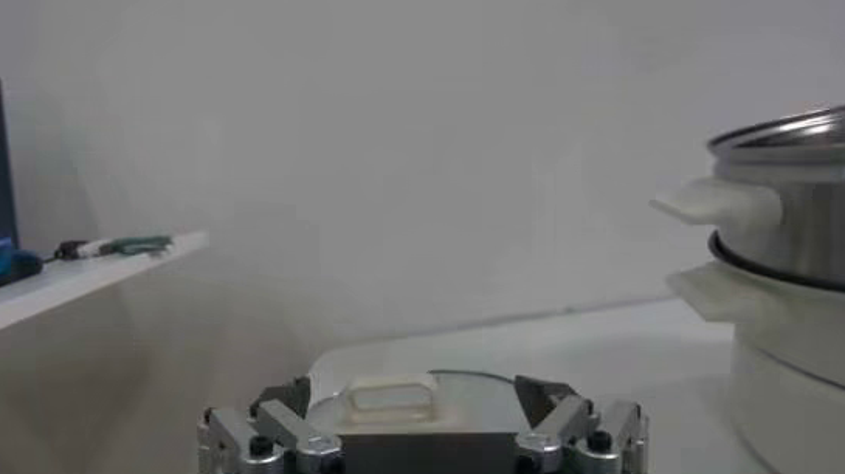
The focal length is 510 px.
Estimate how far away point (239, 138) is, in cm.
70.0
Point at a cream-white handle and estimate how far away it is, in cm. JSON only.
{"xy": [740, 206], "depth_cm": 27.5}
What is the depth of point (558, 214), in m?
0.659
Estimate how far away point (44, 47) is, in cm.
71.1
